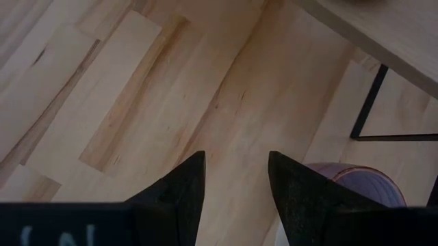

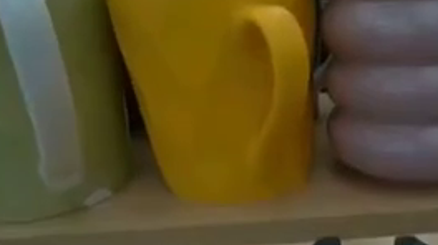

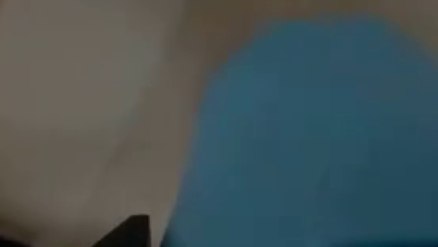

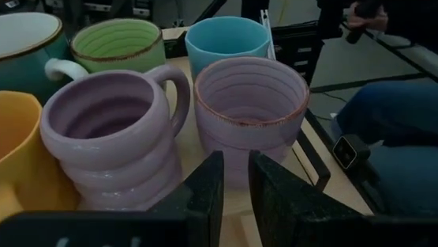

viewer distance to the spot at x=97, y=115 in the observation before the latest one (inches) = 6
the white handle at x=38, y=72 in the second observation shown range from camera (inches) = 9
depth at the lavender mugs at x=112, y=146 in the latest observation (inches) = 6
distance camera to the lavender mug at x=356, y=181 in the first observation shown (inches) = 8
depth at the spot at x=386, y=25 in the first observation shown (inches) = 6
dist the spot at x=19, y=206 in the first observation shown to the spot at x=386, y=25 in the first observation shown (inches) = 8
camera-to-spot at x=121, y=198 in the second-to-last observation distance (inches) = 7
